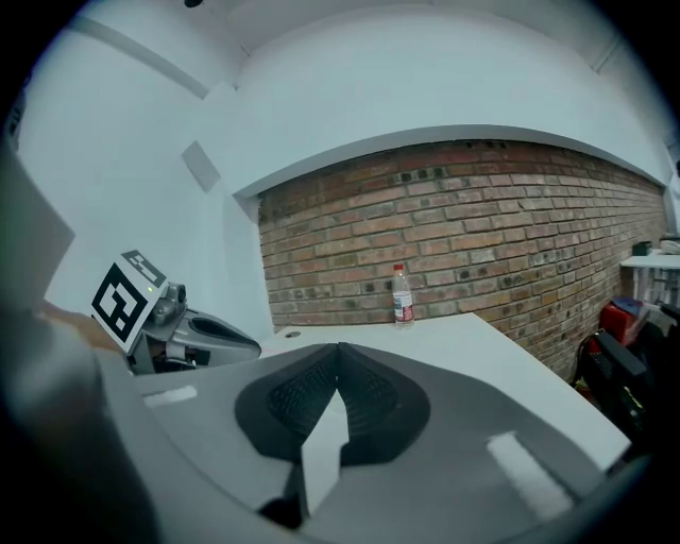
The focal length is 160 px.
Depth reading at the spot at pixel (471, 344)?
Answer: 0.320 meters
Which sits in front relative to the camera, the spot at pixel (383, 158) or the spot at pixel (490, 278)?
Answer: the spot at pixel (490, 278)
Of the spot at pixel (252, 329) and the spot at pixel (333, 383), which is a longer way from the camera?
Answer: the spot at pixel (252, 329)
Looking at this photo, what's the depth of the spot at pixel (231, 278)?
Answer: 0.599 meters
